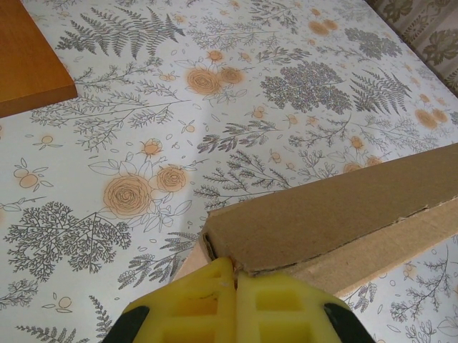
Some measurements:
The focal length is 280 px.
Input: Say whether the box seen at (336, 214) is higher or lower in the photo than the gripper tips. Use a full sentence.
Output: The box seen at (336, 214) is higher in the photo.
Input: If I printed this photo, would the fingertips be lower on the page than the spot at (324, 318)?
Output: No.
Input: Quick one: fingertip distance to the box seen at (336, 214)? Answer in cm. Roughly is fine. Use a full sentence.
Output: Right now, the box seen at (336, 214) is 5 cm from the gripper tips.
